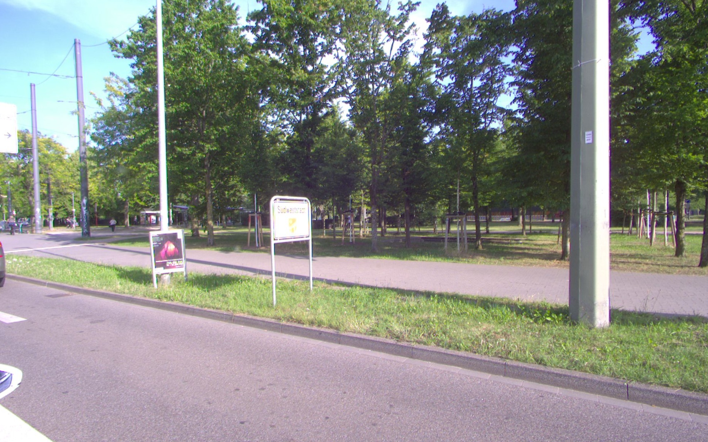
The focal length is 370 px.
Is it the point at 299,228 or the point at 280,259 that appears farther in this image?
the point at 280,259

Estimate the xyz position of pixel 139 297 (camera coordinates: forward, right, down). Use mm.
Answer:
(7333, -4212, 1454)

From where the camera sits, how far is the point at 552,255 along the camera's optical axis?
12.0m

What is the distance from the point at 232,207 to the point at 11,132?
995cm

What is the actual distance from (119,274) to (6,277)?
8.77ft

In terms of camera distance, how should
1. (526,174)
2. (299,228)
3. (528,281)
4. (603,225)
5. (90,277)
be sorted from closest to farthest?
(603,225)
(299,228)
(528,281)
(90,277)
(526,174)

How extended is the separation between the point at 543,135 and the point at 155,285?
9.79 m

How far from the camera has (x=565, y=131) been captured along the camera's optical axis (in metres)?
9.96

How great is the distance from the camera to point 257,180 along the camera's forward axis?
53.6ft

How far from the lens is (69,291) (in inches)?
342

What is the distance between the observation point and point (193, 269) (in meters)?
9.96

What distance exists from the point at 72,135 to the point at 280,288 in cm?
2687

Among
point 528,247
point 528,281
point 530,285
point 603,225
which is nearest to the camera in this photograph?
point 603,225

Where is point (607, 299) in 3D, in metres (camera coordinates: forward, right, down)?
(4.52, 3.05, 0.91)

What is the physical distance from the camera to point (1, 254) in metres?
8.88

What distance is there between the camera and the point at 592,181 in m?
4.59

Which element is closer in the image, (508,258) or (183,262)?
(183,262)

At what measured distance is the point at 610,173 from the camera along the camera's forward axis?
4.57 metres

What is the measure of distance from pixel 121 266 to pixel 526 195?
11469mm

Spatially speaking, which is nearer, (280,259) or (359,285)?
(359,285)

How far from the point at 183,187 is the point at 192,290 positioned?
39.9 ft

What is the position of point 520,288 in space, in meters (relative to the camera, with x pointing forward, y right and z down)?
(6.92, 3.08, 1.20)

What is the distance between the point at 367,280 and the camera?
804 centimetres
